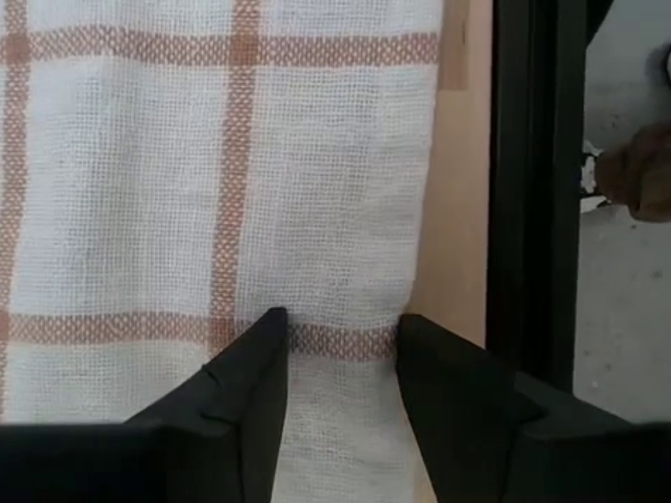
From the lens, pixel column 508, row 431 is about 6.2 centimeters away.
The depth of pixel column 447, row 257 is 10.3 centimeters.
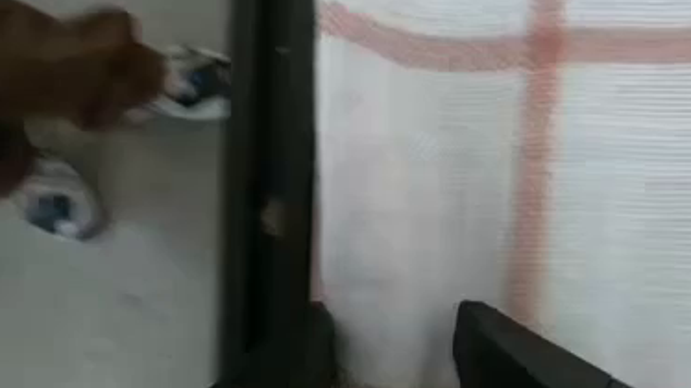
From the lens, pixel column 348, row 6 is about 12.4 centimeters away.
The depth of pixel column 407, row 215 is 11.7 centimeters.
